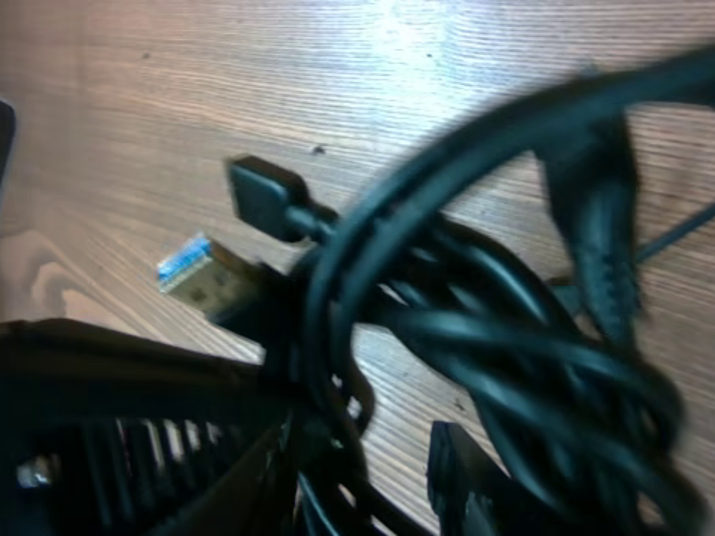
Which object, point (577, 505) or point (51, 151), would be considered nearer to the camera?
point (577, 505)

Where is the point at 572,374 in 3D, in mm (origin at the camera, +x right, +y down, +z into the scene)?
(41, 20, 90)

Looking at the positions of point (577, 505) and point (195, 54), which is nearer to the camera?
point (577, 505)

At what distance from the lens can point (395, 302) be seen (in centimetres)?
9.9

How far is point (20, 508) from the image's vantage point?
0.100 metres

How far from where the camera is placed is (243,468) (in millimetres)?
71

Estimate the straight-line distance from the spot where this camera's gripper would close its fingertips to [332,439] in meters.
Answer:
0.036

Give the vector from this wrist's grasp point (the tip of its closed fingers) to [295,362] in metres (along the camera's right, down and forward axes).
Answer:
(-0.018, -0.010, 0.030)

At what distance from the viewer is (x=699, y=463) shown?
20.3 cm

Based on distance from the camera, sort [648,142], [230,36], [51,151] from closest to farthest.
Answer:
1. [648,142]
2. [230,36]
3. [51,151]

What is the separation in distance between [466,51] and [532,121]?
0.596 feet

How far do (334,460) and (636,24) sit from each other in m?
0.205

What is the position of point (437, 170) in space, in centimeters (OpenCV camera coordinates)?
(1.4, -1.7, 8.6)

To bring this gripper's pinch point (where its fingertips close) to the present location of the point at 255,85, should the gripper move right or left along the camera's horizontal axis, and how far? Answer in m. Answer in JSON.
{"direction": "left", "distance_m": 0.072}

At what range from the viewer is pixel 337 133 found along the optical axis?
0.974 ft

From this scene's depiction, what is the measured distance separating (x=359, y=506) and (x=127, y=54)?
441mm

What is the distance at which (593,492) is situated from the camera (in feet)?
0.309

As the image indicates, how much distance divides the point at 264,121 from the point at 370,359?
0.580 feet

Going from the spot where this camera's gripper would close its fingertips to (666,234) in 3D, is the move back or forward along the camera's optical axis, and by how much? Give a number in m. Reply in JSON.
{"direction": "forward", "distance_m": 0.103}

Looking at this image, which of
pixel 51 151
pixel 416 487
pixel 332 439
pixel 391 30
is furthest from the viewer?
pixel 51 151

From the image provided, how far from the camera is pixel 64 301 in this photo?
0.587 metres

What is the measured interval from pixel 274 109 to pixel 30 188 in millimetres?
442

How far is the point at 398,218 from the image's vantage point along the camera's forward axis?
3.59 inches

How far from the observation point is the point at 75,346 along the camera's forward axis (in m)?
0.123

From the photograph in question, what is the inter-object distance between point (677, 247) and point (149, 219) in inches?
15.99

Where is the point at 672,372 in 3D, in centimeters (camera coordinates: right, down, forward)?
(13.6, 4.5, 20.4)

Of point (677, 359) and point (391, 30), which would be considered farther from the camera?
point (391, 30)
